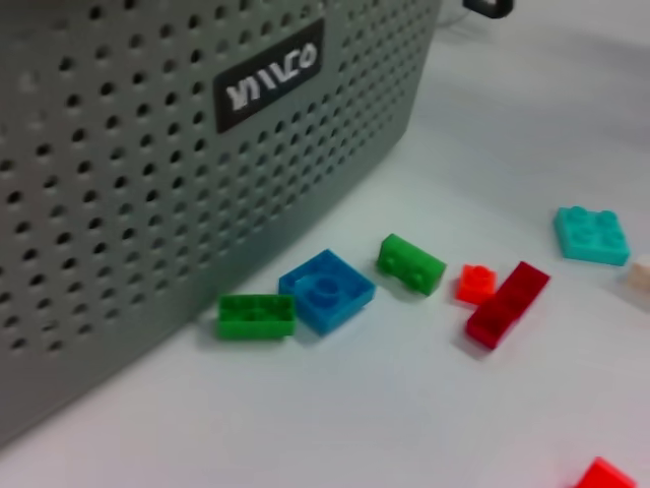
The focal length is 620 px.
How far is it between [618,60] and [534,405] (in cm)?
36.8

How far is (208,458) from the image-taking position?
0.223 metres

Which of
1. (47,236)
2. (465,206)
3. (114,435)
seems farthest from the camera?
(465,206)

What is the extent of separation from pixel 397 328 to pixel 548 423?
72mm

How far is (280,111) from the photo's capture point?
234mm

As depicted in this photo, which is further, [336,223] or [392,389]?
[336,223]

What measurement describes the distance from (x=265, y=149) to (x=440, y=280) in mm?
111

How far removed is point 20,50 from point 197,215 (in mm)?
90

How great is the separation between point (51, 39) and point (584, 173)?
1.078 feet

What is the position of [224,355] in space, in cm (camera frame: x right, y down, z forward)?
(-3.9, 4.5, 25.7)

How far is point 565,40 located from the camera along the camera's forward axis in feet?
1.737

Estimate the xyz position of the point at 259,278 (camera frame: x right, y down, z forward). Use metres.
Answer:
(-0.028, 0.014, 0.290)

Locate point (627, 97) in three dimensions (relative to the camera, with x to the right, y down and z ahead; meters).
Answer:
(0.229, -0.112, 0.463)

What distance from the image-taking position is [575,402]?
0.259 m

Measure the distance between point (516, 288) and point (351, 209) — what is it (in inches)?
3.79

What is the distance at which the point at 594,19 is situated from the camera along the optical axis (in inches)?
22.39

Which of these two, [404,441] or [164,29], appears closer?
[164,29]

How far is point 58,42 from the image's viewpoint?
0.487 ft

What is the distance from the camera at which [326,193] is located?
0.306 metres

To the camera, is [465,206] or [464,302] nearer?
[464,302]

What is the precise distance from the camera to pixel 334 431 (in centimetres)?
23.7

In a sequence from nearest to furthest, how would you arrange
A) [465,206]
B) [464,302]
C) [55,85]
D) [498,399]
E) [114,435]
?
[55,85]
[114,435]
[498,399]
[464,302]
[465,206]

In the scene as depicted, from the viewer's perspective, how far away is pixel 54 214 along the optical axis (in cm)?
17.5
